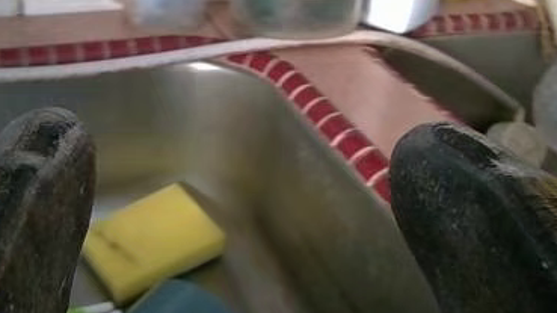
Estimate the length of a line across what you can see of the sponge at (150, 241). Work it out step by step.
Physical size: about 9.1 cm
Opposite edges: (94, 270), (205, 214)
Apparent size = sqrt((205 - 94)^2 + (270 - 214)^2) = 124 px
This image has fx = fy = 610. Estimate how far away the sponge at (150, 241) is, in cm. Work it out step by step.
Distance from the camera = focal length * physical size / apparent size = 610 * 9.1 / 124 = 44.8 cm
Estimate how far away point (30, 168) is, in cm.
7.7
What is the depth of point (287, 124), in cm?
40.3
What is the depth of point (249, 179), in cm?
45.2
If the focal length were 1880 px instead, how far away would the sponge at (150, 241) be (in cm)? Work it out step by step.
Distance from the camera = focal length * physical size / apparent size = 1880 * 9.1 / 124 = 138.0 cm
